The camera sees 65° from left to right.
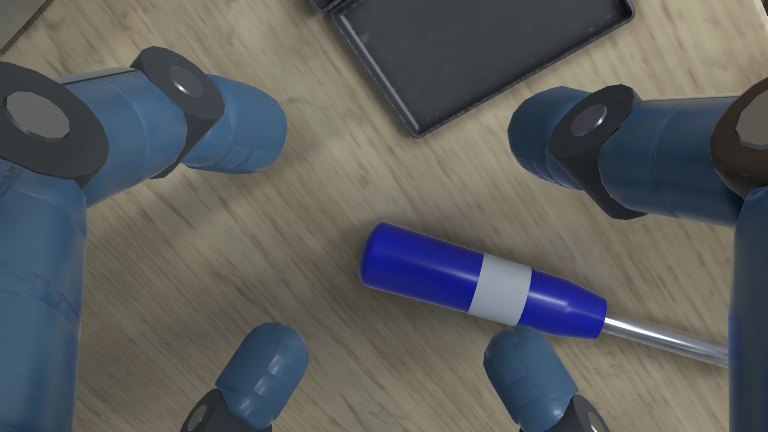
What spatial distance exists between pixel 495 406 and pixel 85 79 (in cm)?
34.2

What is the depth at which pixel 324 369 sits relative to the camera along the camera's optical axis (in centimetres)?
40.7

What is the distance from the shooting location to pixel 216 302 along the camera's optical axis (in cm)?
39.7

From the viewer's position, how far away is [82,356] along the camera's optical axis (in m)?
0.465

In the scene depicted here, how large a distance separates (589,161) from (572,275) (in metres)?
0.219

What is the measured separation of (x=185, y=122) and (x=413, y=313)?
26.2 centimetres

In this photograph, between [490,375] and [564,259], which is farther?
[564,259]

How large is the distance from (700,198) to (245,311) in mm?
339

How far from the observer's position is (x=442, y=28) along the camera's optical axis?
0.266m

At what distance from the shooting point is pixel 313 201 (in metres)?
0.336

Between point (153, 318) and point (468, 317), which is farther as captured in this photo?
point (153, 318)

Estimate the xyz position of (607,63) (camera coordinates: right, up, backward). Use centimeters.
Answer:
(9.6, 6.6, -26.1)

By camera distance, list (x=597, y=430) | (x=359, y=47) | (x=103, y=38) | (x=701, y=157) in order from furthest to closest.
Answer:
(x=103, y=38)
(x=359, y=47)
(x=597, y=430)
(x=701, y=157)

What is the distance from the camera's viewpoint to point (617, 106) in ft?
0.377

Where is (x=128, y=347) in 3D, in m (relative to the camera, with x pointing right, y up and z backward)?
(-0.188, -0.097, -0.445)

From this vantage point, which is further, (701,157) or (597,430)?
(597,430)

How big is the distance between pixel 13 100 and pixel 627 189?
98 mm

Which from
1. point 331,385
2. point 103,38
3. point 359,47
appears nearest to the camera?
point 359,47

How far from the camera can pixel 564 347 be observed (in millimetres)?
348

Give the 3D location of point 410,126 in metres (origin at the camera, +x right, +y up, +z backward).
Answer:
(0.013, 0.043, -0.291)

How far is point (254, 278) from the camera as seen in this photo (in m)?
0.378

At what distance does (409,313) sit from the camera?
0.362 metres

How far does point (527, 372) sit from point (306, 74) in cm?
18.5
